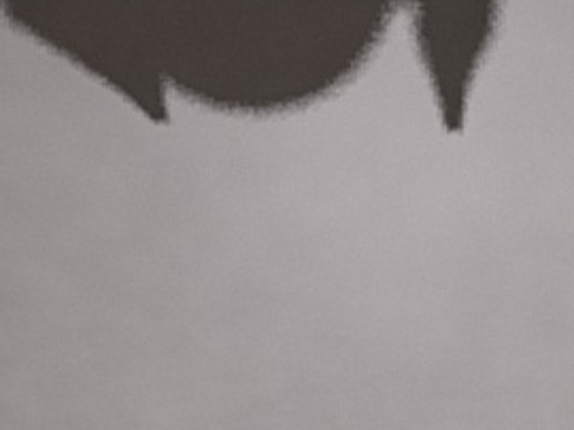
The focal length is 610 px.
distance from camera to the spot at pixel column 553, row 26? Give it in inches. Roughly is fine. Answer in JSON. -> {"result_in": 7}
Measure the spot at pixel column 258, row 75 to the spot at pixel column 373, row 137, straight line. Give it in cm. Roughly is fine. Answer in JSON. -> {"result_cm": 4}
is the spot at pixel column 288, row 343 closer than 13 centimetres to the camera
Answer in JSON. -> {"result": false}
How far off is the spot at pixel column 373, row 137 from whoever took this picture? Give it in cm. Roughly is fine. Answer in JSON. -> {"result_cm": 20}
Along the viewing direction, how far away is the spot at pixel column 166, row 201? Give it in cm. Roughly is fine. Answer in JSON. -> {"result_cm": 23}
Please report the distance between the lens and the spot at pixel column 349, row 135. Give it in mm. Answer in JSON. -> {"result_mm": 204}
